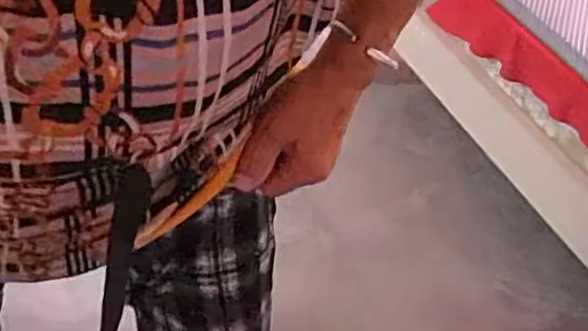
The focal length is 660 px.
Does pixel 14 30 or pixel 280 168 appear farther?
pixel 280 168

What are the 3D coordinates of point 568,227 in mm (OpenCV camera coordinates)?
(555, 127, 1295)

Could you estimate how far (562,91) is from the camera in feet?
3.440

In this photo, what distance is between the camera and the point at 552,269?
1289 mm

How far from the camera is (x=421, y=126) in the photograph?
56.90 inches

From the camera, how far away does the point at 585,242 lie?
4.133 ft

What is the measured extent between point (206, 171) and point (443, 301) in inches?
39.73

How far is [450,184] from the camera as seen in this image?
1419 mm

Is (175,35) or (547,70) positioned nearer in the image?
(175,35)

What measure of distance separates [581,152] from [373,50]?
0.704m

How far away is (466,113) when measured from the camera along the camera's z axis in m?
1.420

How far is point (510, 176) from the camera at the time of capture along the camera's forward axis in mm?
1378

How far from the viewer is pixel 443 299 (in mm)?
1366

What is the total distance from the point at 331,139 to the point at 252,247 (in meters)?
0.175

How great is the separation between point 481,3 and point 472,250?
0.522 m

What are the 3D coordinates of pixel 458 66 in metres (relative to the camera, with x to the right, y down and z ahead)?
(0.366, -0.219, 1.424)

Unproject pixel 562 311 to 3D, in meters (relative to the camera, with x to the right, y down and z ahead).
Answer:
(0.520, 0.281, 1.253)

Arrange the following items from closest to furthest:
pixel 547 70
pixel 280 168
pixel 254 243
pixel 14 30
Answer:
pixel 14 30 < pixel 280 168 < pixel 254 243 < pixel 547 70

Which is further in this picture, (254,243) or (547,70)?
(547,70)

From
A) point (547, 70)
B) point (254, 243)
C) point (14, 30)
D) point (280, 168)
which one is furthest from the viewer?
point (547, 70)

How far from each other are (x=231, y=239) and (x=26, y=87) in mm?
364

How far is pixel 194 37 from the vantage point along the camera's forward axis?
247 millimetres

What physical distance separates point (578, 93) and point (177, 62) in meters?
0.938
